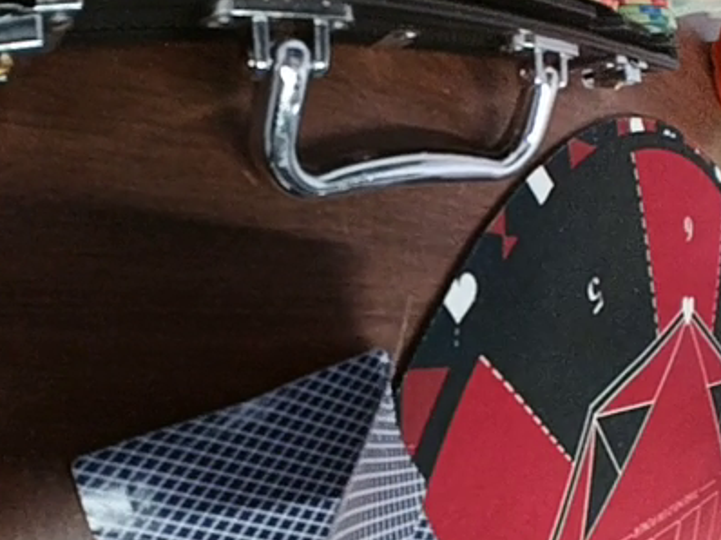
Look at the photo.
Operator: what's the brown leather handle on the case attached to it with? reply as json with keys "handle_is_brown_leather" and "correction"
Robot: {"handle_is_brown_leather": false, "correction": "the handle is shiny silver metal, held on by metal brackets"}
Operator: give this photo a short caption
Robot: patterned cards and round mat on wood
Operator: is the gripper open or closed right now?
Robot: can't tell, since no gripper fingers are clearly visible.
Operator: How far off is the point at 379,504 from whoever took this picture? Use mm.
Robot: 133
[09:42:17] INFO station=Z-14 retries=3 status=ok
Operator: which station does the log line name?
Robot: the log line names station Z-14.
